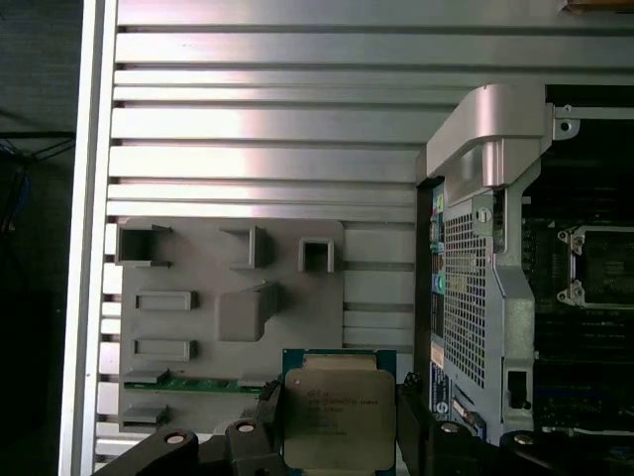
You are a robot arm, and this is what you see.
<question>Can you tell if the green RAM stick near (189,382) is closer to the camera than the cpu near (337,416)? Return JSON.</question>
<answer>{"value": false}</answer>
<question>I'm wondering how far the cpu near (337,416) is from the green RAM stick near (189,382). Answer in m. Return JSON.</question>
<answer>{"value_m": 0.256}</answer>
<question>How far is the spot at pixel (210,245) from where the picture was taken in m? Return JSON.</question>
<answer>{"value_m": 0.384}</answer>
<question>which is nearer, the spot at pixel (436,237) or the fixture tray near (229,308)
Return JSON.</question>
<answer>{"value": "fixture tray near (229,308)"}</answer>
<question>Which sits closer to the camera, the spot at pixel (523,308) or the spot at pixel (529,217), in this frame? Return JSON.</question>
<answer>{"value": "spot at pixel (523,308)"}</answer>
